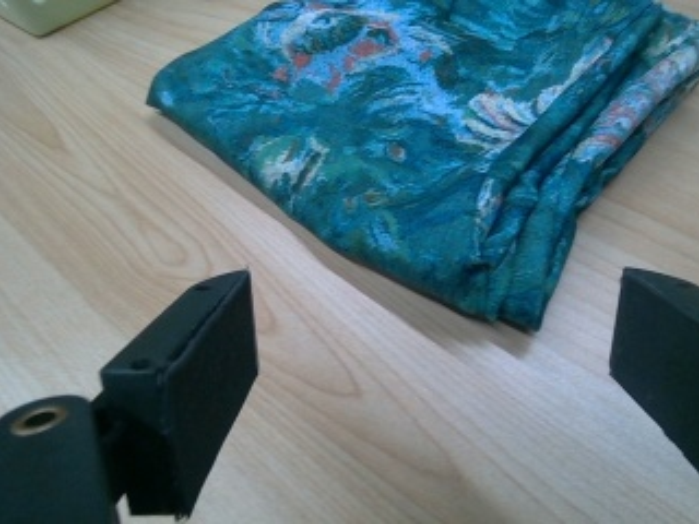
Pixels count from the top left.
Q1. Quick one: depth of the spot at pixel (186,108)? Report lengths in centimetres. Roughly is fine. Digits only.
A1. 22

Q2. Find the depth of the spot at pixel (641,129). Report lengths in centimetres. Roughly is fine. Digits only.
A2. 20

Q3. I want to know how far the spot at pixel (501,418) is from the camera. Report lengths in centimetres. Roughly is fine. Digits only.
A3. 15

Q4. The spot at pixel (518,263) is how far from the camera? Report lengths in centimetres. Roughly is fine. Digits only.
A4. 15

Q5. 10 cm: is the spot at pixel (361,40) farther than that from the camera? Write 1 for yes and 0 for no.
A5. 1

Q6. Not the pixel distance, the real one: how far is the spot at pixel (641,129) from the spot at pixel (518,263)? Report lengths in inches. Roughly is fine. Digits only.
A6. 4

